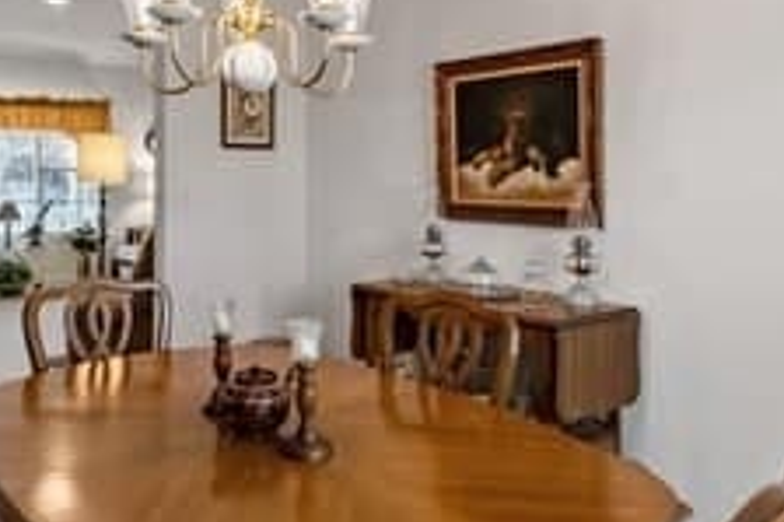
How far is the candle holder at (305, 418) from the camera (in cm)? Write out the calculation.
Endpoints: (306, 360), (306, 463)
Actual size ≈ 20.5 cm
Size in the image = 463 - 360 = 103 px
Focal length ≈ 810 px
Depth = focal length · actual size / size in the image = 810 · 20.5 / 103 = 161.2 cm
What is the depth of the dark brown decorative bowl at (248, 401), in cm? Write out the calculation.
Endpoints: (205, 407), (290, 407)
Actual size ≈ 18.1 cm
Size in the image = 290 - 205 = 85 px
Depth = focal length · actual size / size in the image = 810 · 18.1 / 85 = 172.5 cm
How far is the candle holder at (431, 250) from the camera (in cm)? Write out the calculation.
Endpoints: (433, 219), (433, 281)
Actual size ≈ 27.5 cm
Size in the image = 281 - 219 = 62 px
Depth = focal length · actual size / size in the image = 810 · 27.5 / 62 = 359.3 cm
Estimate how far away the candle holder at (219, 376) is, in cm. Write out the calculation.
Endpoints: (225, 331), (215, 421)
Actual size ≈ 21.5 cm
Size in the image = √((225 - 215)² + (421 - 331)²) = 91 px
Depth = focal length · actual size / size in the image = 810 · 21.5 / 91 = 191.4 cm
